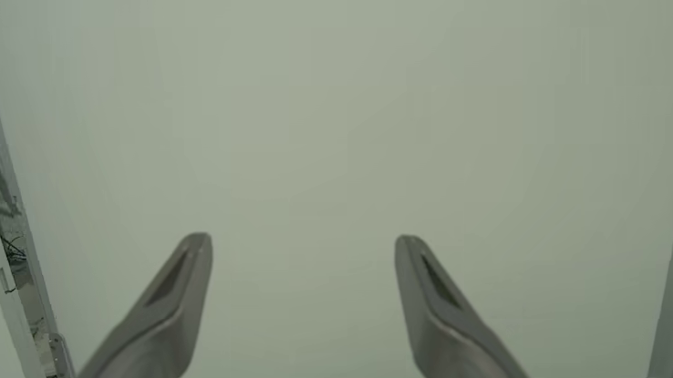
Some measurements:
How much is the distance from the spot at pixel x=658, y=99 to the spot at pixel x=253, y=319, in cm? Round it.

Around 61 centimetres.

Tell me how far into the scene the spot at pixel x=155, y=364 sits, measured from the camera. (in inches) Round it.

Its depth is about 3 inches.

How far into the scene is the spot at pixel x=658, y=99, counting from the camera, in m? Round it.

Depth: 0.53 metres.

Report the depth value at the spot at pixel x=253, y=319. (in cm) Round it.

Somewhere near 71 centimetres.

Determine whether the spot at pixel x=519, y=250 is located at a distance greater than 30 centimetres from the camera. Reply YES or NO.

YES.

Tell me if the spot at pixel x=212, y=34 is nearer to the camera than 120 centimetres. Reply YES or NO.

YES.

